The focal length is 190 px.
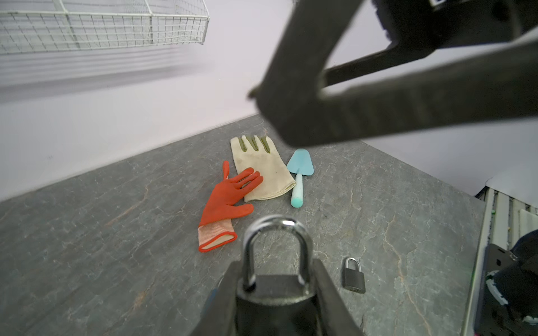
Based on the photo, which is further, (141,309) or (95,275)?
(95,275)

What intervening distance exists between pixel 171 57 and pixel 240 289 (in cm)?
60.8

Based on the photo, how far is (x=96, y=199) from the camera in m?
0.41

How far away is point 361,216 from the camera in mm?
417

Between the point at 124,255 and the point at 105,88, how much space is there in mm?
371

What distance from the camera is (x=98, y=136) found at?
1.567ft

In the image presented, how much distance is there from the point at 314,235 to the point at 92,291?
1.204 ft

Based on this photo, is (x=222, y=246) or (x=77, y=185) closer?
(x=222, y=246)

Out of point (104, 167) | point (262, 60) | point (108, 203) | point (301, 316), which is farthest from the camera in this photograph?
point (262, 60)

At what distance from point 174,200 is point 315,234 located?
307mm

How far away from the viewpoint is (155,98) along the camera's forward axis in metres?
0.53

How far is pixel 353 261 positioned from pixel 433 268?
145mm

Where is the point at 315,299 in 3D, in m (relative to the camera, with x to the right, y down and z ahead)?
(0.017, 0.050, 0.075)

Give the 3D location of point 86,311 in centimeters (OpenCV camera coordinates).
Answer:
(-26.1, 19.2, 26.4)

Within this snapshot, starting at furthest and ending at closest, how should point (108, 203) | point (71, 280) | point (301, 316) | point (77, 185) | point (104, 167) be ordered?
point (104, 167) → point (77, 185) → point (108, 203) → point (71, 280) → point (301, 316)

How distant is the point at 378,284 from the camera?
0.31 meters

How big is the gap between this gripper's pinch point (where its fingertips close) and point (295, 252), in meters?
0.27

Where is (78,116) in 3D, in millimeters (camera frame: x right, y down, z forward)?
(-451, -106, 438)

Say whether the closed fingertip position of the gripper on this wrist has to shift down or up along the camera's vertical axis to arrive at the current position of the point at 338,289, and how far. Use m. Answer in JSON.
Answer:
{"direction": "down", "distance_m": 0.136}

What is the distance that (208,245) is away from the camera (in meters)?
0.34

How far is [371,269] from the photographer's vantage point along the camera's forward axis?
332 millimetres

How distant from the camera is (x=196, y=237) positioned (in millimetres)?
356

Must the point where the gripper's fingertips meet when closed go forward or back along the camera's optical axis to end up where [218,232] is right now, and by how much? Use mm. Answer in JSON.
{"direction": "forward", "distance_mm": 249}

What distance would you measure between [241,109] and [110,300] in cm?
62.4

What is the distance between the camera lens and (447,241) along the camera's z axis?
0.38m

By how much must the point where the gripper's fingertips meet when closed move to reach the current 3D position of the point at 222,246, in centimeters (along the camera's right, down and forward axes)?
(-9.1, 8.8, 25.1)

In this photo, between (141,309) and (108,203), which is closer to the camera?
(141,309)
